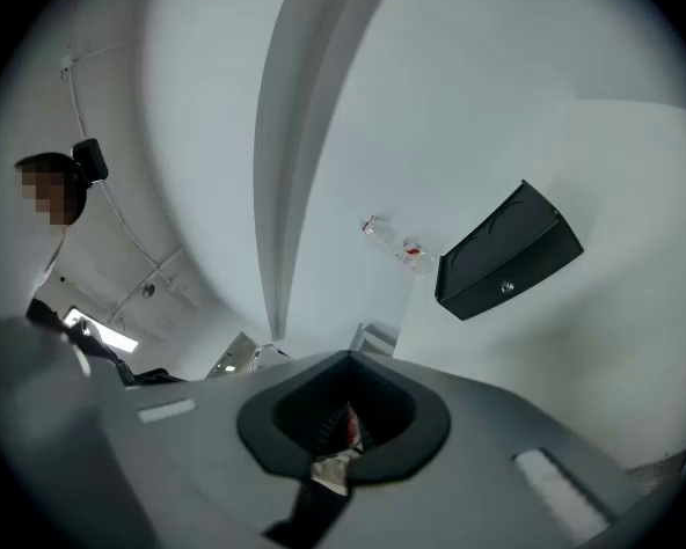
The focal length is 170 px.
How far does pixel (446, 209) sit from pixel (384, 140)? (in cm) 28.3cm
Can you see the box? yes
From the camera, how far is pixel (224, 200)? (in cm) 71.5cm
